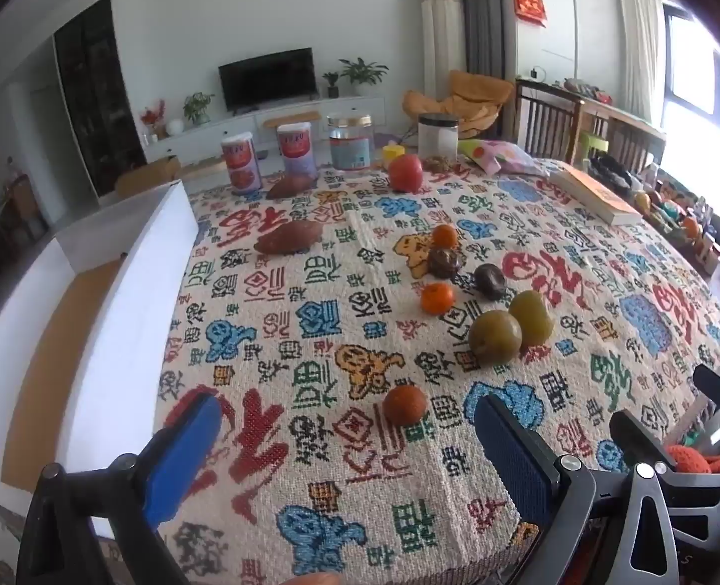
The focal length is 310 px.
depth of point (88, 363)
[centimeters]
15.4 centimeters
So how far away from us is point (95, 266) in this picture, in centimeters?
40.7 centimeters
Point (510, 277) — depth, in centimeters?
34.4 centimeters
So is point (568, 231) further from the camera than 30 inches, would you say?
No
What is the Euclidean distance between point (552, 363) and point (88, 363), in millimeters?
396 millimeters
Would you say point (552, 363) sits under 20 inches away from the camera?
Yes
